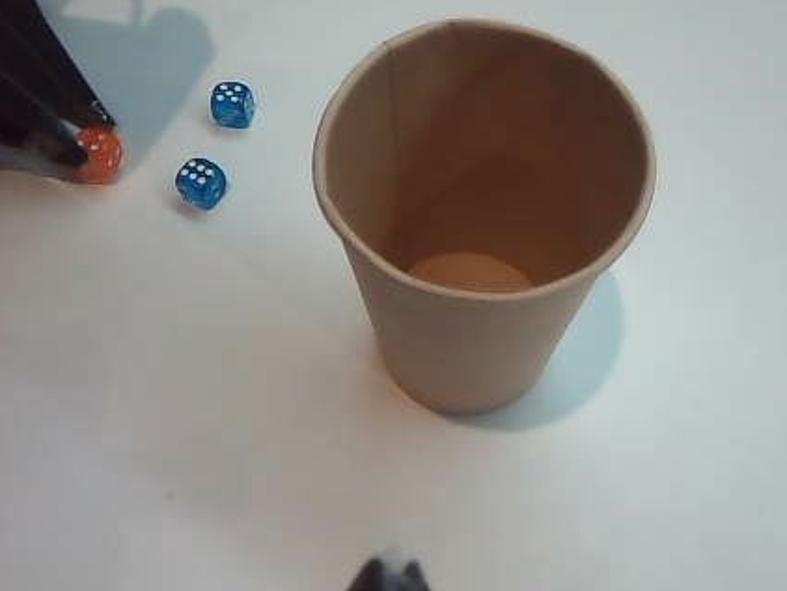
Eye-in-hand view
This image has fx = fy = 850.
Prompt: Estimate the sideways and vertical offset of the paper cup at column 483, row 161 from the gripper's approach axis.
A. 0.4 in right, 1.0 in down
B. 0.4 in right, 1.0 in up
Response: A. 0.4 in right, 1.0 in down

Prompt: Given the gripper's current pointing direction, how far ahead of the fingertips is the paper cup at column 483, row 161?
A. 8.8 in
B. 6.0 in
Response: B. 6.0 in

